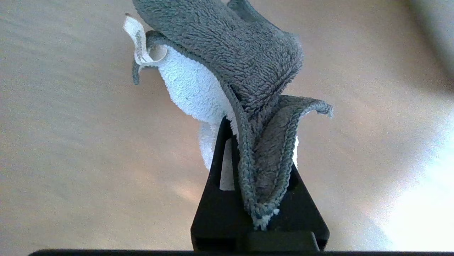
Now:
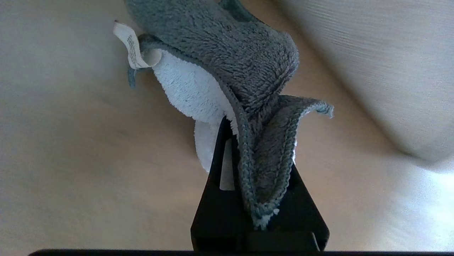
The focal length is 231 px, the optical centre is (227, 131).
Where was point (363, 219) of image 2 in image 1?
[409, 142]
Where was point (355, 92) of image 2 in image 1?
[423, 20]
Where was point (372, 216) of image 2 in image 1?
[417, 141]
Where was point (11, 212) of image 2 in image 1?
hidden
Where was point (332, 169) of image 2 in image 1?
[389, 90]
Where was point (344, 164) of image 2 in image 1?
[400, 88]
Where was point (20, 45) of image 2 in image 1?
out of view
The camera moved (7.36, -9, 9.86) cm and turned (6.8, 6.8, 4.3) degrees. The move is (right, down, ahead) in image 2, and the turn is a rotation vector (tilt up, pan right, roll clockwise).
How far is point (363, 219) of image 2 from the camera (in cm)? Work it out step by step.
In image 1: (409, 142)
Lens distortion: small
Without the rotation = (409, 142) rotated by (-6.8, -6.8, -4.3) degrees = (371, 156)
Parallax in y = 156 - 219 = -63 px
Pixels from centre = 156 - 131 = 25 px
Depth = (focal length * move down - pixels from centre * move ahead) / parallax = (231 * (-9) - 25 * 9.86) / (-63) = (-2079 - 246.5) / (-63) = -2325.5 / (-63) = 36.9 cm
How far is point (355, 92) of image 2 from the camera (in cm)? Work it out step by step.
In image 1: (423, 20)
Lens distortion: small
Without the rotation = (423, 20) rotated by (-6.8, -6.8, -4.3) degrees = (366, 48)
Parallax in y = 48 - 92 = -44 px
Pixels from centre = 48 - 131 = -83 px
Depth = (focal length * move down - pixels from centre * move ahead) / parallax = (231 * (-9) - (-83) * 9.86) / (-44) = (-2079 - (-818.38)) / (-44) = -1260.62 / (-44) = 28.7 cm
